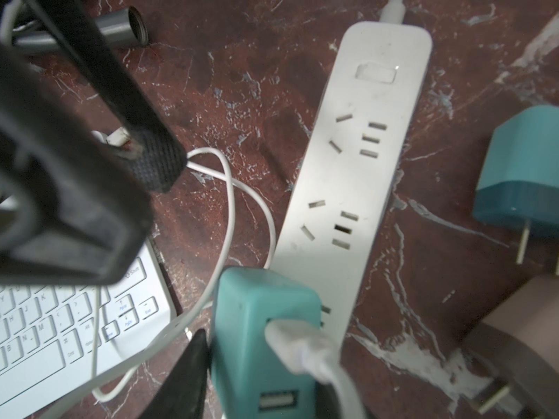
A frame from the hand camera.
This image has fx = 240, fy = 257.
Q1. Would an on-camera flash light the teal charger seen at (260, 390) less strongly than the power strip?
A1. No

Q2. Would a robot that believes the power strip is further right than the teal charger in this view be mistaken?
A2. No

Q3. Answer false or true: the power strip is to the left of the teal charger.
A3. False

Q4. Suppose someone stood far beyond both objects, looking straight back toward the camera. Which would be nearer to them, the power strip or the teal charger?
A4. The power strip

